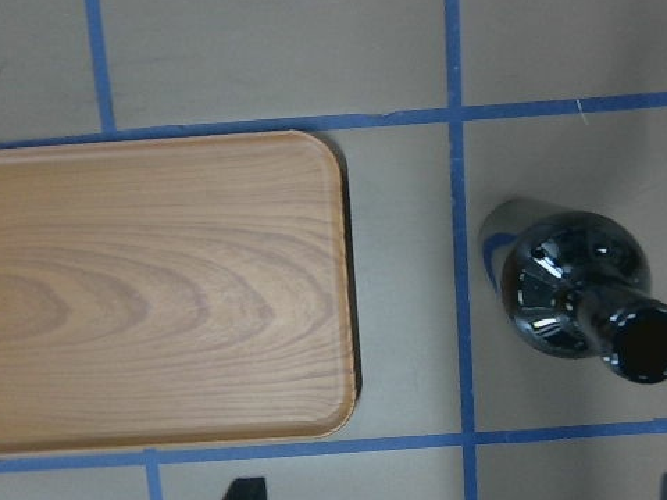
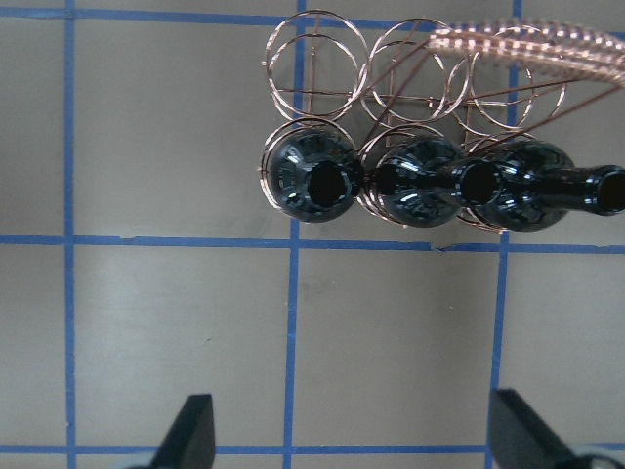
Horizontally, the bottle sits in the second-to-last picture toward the right.
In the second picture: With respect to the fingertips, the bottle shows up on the right side of the frame.
